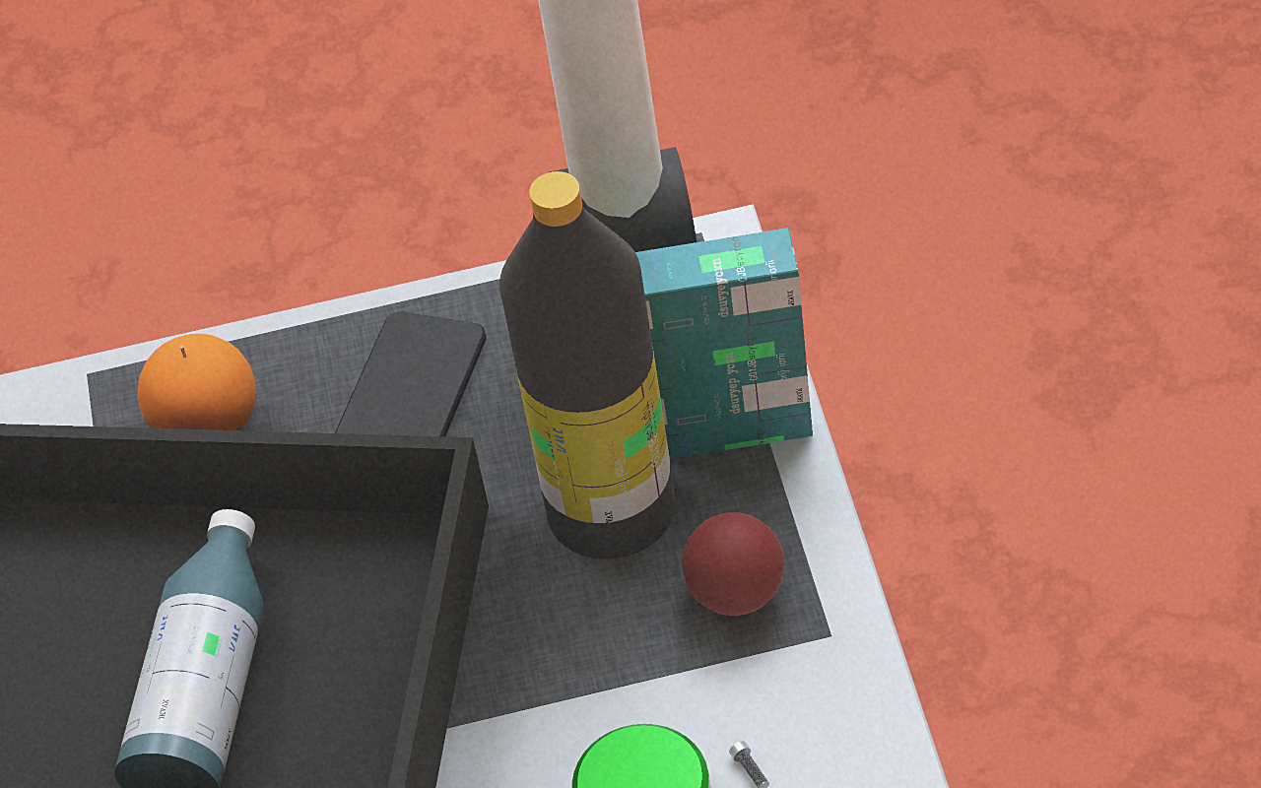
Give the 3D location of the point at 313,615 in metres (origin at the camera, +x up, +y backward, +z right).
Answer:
(-0.147, -1.928, -0.211)

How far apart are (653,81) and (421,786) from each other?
1.569 metres

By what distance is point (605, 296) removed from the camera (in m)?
1.757

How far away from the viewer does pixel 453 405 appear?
2.026 metres

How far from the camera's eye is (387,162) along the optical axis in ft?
10.500

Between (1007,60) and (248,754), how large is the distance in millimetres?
1609

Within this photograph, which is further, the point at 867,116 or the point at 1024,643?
the point at 867,116

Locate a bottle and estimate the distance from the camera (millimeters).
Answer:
[587,376], 1792 millimeters

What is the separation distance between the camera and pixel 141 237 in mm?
3165

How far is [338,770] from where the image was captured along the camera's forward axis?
6.061ft

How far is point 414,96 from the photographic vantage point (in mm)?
3263

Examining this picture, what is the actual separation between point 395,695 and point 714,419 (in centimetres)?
28.6

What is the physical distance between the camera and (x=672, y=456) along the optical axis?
6.505ft

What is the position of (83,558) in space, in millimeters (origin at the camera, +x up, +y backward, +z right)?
(-112, -1979, -373)

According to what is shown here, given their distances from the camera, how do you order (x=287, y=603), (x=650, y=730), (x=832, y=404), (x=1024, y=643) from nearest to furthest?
1. (x=650, y=730)
2. (x=287, y=603)
3. (x=1024, y=643)
4. (x=832, y=404)

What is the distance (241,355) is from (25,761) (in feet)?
1.061

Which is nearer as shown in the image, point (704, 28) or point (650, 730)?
point (650, 730)

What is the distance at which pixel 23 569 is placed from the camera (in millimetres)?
1978
